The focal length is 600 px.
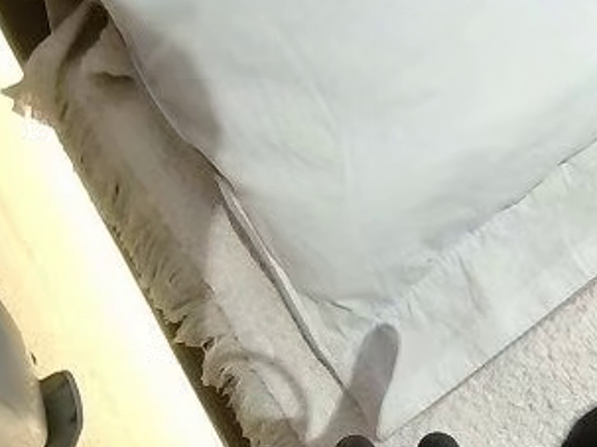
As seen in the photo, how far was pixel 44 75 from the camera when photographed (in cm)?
47.6

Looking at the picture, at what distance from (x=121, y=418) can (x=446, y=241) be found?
377 mm

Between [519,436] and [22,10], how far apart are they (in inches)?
19.19

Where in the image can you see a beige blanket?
[162, 282]

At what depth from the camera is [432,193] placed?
32.7 cm

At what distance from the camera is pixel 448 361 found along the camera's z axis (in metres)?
0.313

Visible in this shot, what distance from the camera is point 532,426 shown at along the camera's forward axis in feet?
0.946

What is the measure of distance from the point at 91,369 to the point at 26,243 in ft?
0.467

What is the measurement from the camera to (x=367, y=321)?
1.092 ft

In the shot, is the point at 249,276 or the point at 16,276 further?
the point at 16,276

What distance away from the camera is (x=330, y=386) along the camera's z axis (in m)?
0.331

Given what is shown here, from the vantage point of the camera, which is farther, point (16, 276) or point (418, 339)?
point (16, 276)

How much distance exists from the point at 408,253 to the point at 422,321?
0.129 ft

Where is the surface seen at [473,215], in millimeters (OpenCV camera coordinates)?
(96, -5, 319)

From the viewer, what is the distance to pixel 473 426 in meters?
0.300

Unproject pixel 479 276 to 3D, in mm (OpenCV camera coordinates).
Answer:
(99, 28, 314)

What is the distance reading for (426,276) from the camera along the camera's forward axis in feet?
1.070
